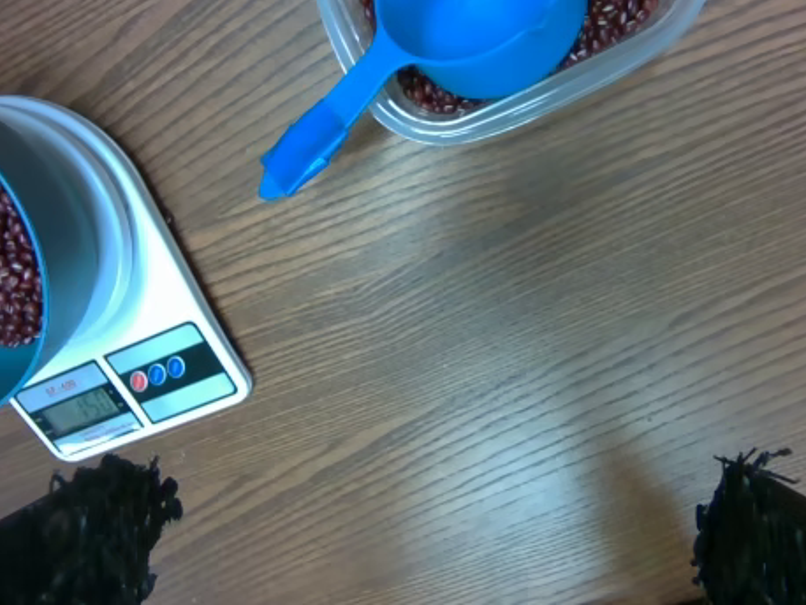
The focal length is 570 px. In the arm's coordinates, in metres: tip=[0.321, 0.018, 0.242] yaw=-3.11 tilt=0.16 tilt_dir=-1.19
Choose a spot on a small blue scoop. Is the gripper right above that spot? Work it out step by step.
Small blue scoop: at (481, 25)
Going straight down, the gripper lands at: (465, 229)
Gap right in the picture: about 0.007 m
Gap up in the picture: about 0.099 m
Picture right, in the arm's axes = (cos(yaw), sin(yaw)) = (cos(-3.11), sin(-3.11)) = (-1.000, -0.032)
Picture up, in the arm's axes = (-sin(yaw), cos(yaw)) = (0.032, -1.000)
Move = gap right * picture right + gap up * picture up = 0.007 * (-1.000, -0.032) + 0.099 * (0.032, -1.000) = (-0.004, -0.099) m
Goal = tip + move = (0.321, 0.018) + (-0.004, -0.099) = (0.317, -0.081) m
Distance to move = sqrt((-0.004)^2 + (-0.099)^2) = 0.099 m
Lined up (within 0.02 m)? 0.099 >= 0.02, so no
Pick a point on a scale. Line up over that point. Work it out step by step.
Scale: at (148, 370)
Going straight down, the gripper lands at: (465, 229)
Gap right in the picture: about -0.195 m
Gap up in the picture: about -0.089 m
Picture right, in the arm's axes = (cos(yaw), sin(yaw)) = (cos(-3.11), sin(-3.11)) = (-1.000, -0.032)
Picture up, in the arm's axes = (-sin(yaw), cos(yaw)) = (0.032, -1.000)
Move = gap right * picture right + gap up * picture up = -0.195 * (-1.000, -0.032) + (-0.089) * (0.032, -1.000) = (0.192, 0.095) m
Goal = tip + move = (0.321, 0.018) + (0.192, 0.095) = (0.513, 0.113) m
Distance to move = sqrt(0.192^2 + 0.095^2) = 0.214 m
Lined up before moving (within 0.02 m)? 0.214 >= 0.02, so no
